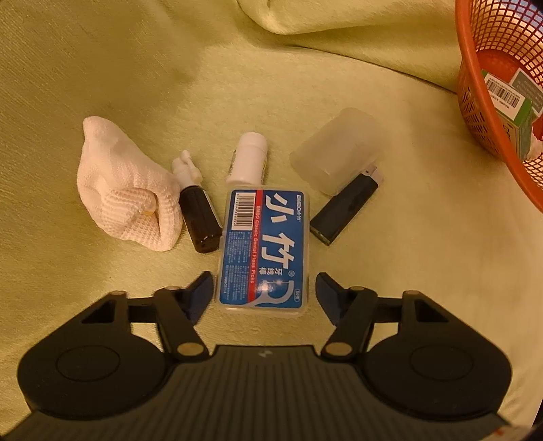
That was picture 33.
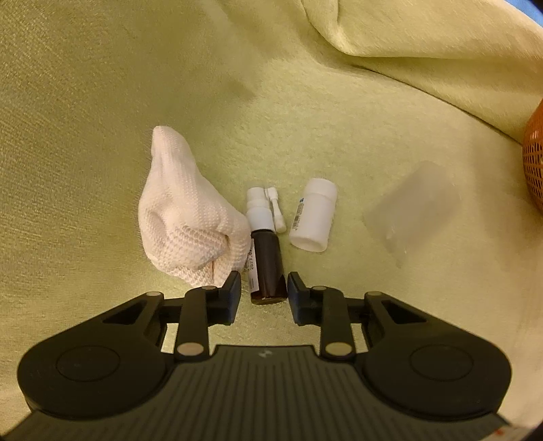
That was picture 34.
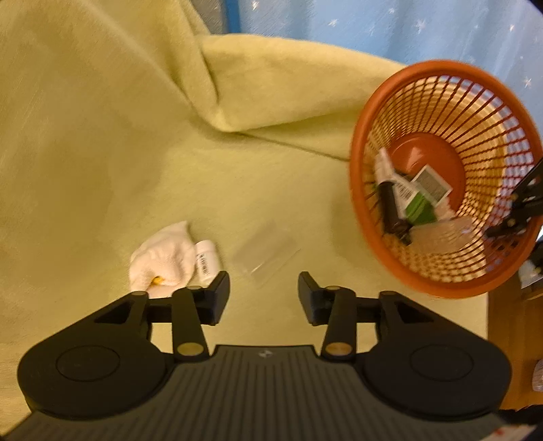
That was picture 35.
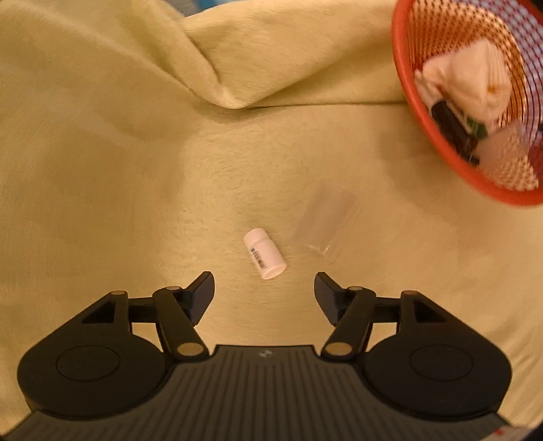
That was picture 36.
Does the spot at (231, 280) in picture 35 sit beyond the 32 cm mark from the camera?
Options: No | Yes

No

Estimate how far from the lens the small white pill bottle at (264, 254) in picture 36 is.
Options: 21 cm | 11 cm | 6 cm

21 cm

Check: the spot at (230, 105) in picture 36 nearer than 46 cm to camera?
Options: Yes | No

Yes

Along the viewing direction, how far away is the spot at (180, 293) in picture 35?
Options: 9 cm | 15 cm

9 cm

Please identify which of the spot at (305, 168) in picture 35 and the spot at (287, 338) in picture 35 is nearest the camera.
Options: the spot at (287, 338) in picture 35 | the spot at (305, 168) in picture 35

the spot at (287, 338) in picture 35

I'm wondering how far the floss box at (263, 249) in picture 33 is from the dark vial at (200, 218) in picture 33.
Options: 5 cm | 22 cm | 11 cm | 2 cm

5 cm

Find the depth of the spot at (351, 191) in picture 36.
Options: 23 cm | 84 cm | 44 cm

23 cm

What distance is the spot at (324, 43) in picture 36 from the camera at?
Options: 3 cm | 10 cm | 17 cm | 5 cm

17 cm

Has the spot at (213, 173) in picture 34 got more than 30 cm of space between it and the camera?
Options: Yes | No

No

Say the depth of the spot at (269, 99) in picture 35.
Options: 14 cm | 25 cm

25 cm

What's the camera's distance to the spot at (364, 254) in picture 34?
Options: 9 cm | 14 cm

14 cm

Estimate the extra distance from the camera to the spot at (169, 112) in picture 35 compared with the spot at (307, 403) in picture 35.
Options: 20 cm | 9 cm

20 cm

